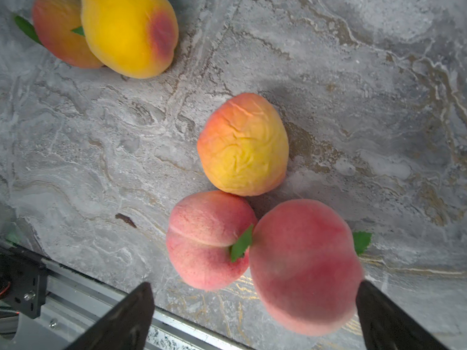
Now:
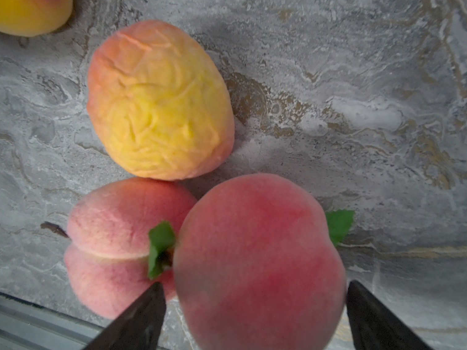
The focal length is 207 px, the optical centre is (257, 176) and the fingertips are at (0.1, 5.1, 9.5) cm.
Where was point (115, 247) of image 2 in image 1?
[213, 237]
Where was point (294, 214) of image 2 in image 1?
[336, 229]
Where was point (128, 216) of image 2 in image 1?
[222, 218]
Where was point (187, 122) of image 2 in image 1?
[268, 162]
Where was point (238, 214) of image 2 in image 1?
[302, 225]
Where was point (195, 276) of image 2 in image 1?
[273, 260]
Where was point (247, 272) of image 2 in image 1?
[308, 260]
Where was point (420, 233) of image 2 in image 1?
[420, 256]
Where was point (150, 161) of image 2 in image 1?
[239, 183]
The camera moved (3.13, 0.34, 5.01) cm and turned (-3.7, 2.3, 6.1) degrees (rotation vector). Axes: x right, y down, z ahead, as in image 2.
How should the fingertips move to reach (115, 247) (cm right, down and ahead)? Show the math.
In image 1: (213, 237)
Lens distortion: small
Corrected for the turn = (213, 237) rotated by (3.7, -2.3, -6.1) degrees = (211, 228)
Disparity in x = 211 - 115 = 96 px
Pixels from centre = 211 - 257 = -46 px
Depth = (focal length * move right - pixels from centre * move ahead) / disparity = (207 * 3.13 - (-46) * 5.01) / 96 = (647.91 - (-230.46)) / 96 = 878.37 / 96 = 9.1 cm
Right of the camera: about -6.3 cm
Down from the camera: about 2.9 cm
From the fingertips = (right, down, depth) - fingertips = (-6.3, 2.9, 9.1) - (0.1, 5.1, 9.5) = (-6.4, -2.2, -0.4) cm
Would the fingertips close on that exact spot? no
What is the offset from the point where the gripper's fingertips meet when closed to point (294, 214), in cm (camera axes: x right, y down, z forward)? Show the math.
In image 1: (336, 229)
Lens distortion: small
Corrected for the turn = (336, 229) rotated by (3.7, -2.3, -6.1) degrees = (330, 206)
Disparity in x = 330 - 294 = 36 px
Pixels from centre = 330 - 257 = 73 px
Depth = (focal length * move right - pixels from centre * move ahead) / disparity = (207 * 3.13 - 73 * 5.01) / 36 = (647.91 - 365.73) / 36 = 282.18 / 36 = 7.8 cm
Right of the camera = (x - centre x) * depth / focal length = (294 - 257) * 7.8 / 207 = 1.4 cm
Down from the camera = (y - centre y) * depth / focal length = (214 - 176) * 7.8 / 207 = 1.4 cm
From the fingertips = (right, down, depth) - fingertips = (1.4, 1.4, 7.8) - (0.1, 5.1, 9.5) = (1.3, -3.7, -1.7) cm
Would the fingertips close on that exact spot? no
